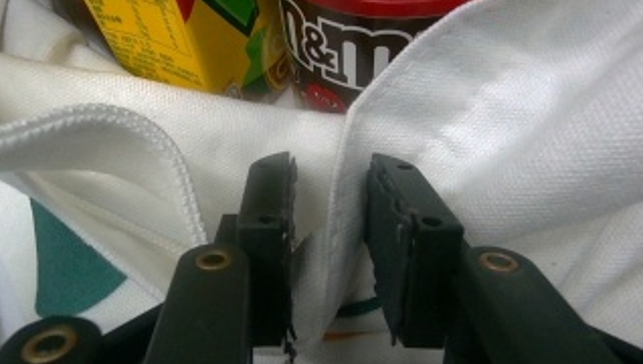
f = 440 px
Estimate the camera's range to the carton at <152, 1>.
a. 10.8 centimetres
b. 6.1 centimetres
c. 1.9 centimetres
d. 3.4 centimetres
a
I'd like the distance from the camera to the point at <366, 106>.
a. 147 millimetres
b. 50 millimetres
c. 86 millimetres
c
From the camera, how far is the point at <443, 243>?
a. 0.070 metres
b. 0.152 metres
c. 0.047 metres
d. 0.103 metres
a
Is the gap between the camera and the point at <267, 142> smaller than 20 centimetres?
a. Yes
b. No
a
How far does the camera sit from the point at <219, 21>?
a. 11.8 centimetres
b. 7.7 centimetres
a
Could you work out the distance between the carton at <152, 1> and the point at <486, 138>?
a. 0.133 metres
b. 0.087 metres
b
